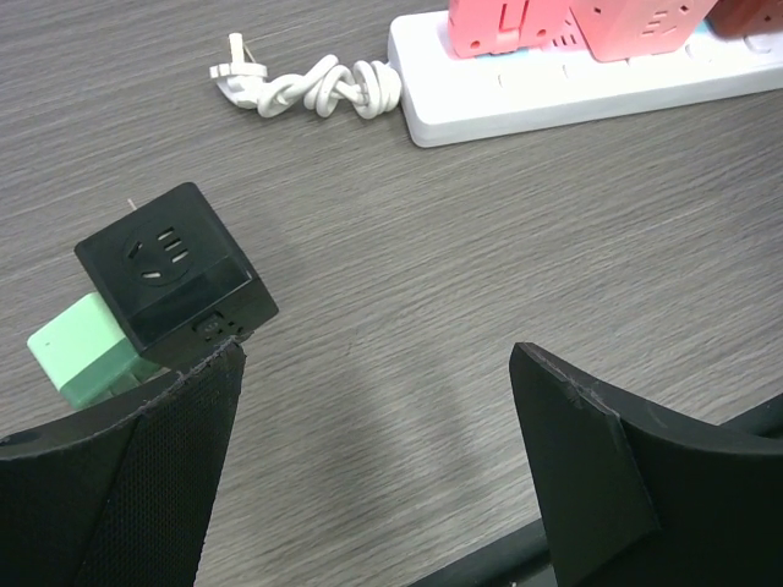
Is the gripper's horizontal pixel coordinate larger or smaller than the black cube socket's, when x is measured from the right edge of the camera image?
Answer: smaller
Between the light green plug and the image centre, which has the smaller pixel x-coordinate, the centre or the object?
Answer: the object
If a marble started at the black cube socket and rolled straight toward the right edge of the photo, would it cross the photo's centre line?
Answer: yes
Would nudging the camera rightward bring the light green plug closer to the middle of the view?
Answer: no
